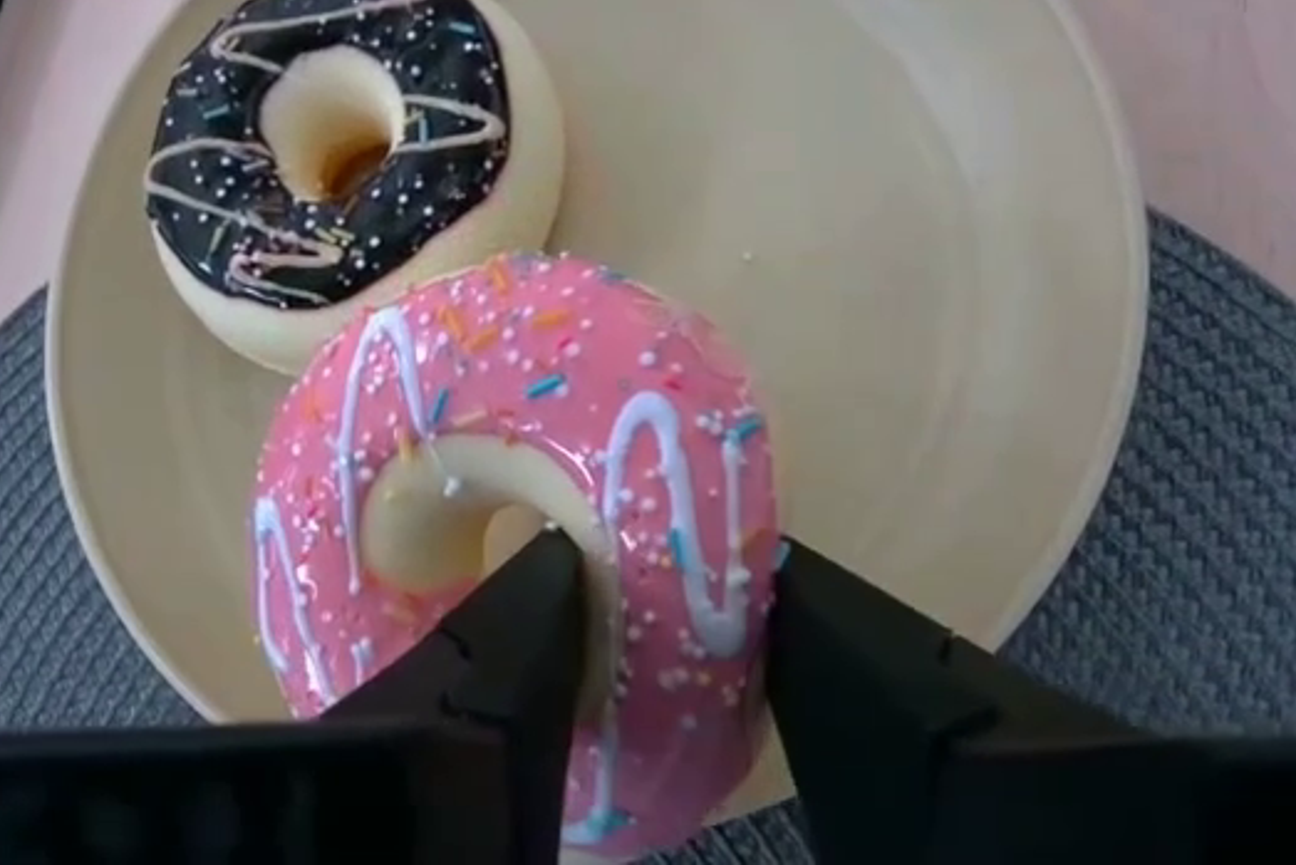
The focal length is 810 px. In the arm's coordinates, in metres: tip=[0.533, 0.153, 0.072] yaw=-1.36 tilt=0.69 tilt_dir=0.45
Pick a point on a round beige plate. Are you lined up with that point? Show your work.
Round beige plate: pixel (853, 179)
Going straight down, the gripper lands at: (679, 565)
Offset right in the image ≈ 0.033 m
Offset up in the image ≈ 0.077 m
Image right, in the arm's axes = (cos(yaw), sin(yaw)) = (cos(-1.36), sin(-1.36)) = (0.209, -0.978)
Image up, in the arm's axes = (-sin(yaw), cos(yaw)) = (0.978, 0.209)
Move = offset right × image right + offset up × image up = 0.033 × (0.209, -0.978) + 0.077 × (0.978, 0.209) = (0.082, -0.016) m
Goal = tip + move = (0.533, 0.153) + (0.082, -0.016) = (0.615, 0.137) m
Length of the move = √(0.082² + (-0.016)²) = 0.084 m
Lined up (within 0.02 m)? 0.084 ≥ 0.02, so no
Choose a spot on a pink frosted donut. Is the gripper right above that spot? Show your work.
Pink frosted donut: pixel (534, 390)
Going straight down, the gripper lands at: (679, 565)
Offset right in the image ≈ -0.014 m
Offset up in the image ≈ 0.017 m
Image right, in the arm's axes = (cos(yaw), sin(yaw)) = (cos(-1.36), sin(-1.36)) = (0.209, -0.978)
Image up, in the arm's axes = (-sin(yaw), cos(yaw)) = (0.978, 0.209)
Move = offset right × image right + offset up × image up = -0.014 × (0.209, -0.978) + 0.017 × (0.978, 0.209) = (0.014, 0.017) m
Goal = tip + move = (0.533, 0.153) + (0.014, 0.017) = (0.547, 0.170) m
Length of the move = √(0.014² + 0.017²) = 0.022 m
Lined up (within 0.02 m)? 0.022 ≥ 0.02, so no
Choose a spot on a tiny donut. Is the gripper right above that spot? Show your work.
Tiny donut: pixel (363, 209)
Going straight down, the gripper lands at: (679, 565)
Offset right in the image ≈ -0.054 m
Offset up in the image ≈ 0.064 m
Image right, in the arm's axes = (cos(yaw), sin(yaw)) = (cos(-1.36), sin(-1.36)) = (0.209, -0.978)
Image up, in the arm's axes = (-sin(yaw), cos(yaw)) = (0.978, 0.209)
Move = offset right × image right + offset up × image up = -0.054 × (0.209, -0.978) + 0.064 × (0.978, 0.209) = (0.051, 0.066) m
Goal = tip + move = (0.533, 0.153) + (0.051, 0.066) = (0.584, 0.219) m
Length of the move = √(0.051² + 0.066²) = 0.083 m
Lined up (within 0.02 m)? 0.083 ≥ 0.02, so no
